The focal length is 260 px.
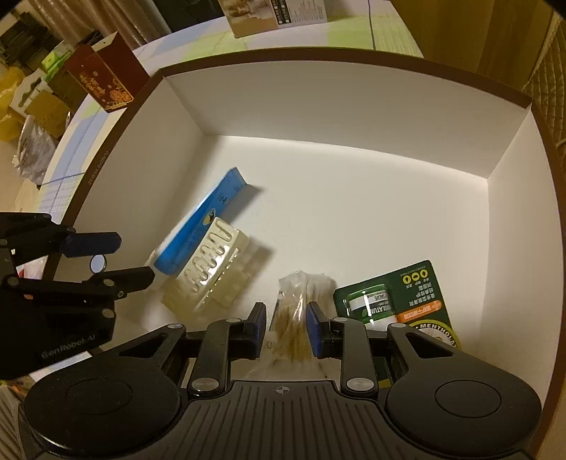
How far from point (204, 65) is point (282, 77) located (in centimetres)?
7.6

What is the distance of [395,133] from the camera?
21.0 cm

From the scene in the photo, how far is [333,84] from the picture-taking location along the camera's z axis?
18.2 centimetres

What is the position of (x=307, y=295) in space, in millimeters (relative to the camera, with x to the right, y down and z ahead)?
(18, 36, 188)

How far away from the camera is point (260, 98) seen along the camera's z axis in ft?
0.728

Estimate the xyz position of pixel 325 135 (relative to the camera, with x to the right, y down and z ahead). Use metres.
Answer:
(0.043, -0.110, 0.247)

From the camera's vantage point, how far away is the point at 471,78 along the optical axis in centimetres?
12.3

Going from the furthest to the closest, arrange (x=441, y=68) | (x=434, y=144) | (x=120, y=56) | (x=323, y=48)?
1. (x=120, y=56)
2. (x=434, y=144)
3. (x=323, y=48)
4. (x=441, y=68)

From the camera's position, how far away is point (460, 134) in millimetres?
175

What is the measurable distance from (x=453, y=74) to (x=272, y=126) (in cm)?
18.4

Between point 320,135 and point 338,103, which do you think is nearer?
point 338,103

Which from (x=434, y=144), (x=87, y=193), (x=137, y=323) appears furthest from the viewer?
(x=137, y=323)

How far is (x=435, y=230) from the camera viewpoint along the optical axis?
20.6 cm

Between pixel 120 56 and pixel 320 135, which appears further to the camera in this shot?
pixel 120 56

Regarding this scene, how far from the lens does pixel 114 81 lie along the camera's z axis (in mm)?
330

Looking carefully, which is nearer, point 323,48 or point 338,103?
point 323,48

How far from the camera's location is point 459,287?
0.186 m

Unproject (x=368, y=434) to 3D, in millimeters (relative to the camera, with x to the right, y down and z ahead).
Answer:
(17, 38, 41)

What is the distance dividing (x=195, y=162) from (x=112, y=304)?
0.215 metres

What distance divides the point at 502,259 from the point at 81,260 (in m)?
0.354

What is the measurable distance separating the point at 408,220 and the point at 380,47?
0.301 metres

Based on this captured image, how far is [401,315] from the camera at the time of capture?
0.189m

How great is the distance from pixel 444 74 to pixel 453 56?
1.972ft
